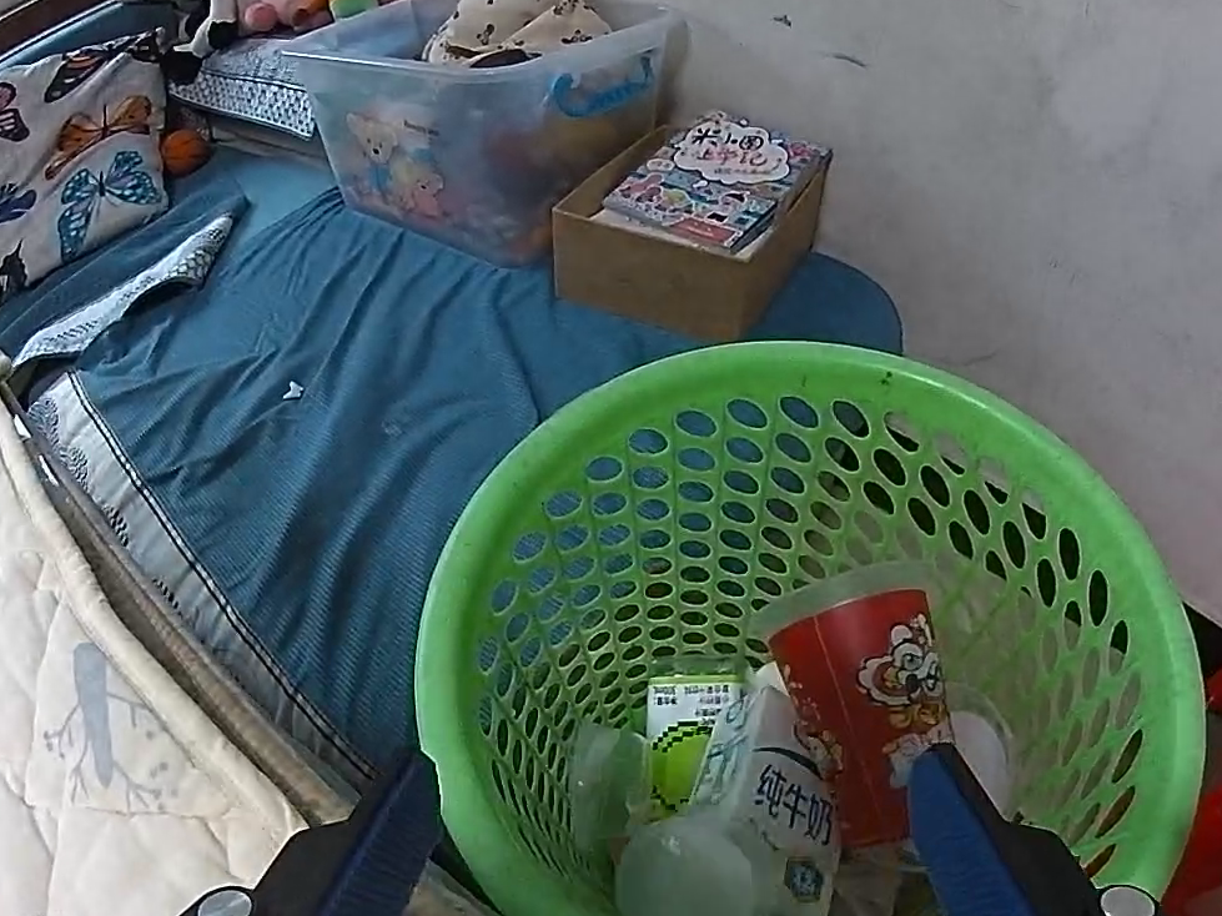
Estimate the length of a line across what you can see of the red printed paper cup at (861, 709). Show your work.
Real span ≈ 6.9 cm
Edge pixels: (799, 736), (943, 675)
Span in pixels = √((943 − 799)² + (736 − 675)²) = 156 px
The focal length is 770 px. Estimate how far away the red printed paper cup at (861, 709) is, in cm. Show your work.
Distance from the camera = focal length × real span / span in pixels = 770 × 6.9 / 156 = 34.1 cm
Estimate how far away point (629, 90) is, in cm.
73.9
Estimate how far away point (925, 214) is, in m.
0.76
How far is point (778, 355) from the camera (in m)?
0.31
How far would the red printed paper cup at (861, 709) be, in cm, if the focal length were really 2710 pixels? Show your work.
Distance from the camera = focal length × real span / span in pixels = 2710 × 6.9 / 156 = 119.9 cm
